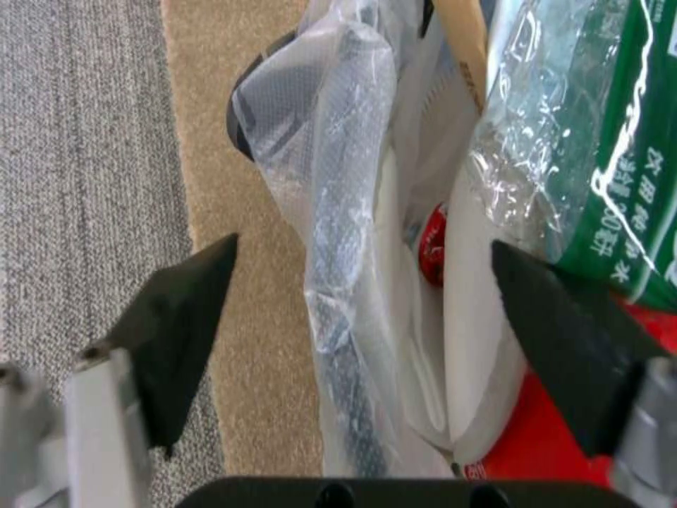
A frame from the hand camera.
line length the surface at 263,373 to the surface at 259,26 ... 0.31 meters
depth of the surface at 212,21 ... 0.41 meters
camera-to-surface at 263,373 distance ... 0.34 meters
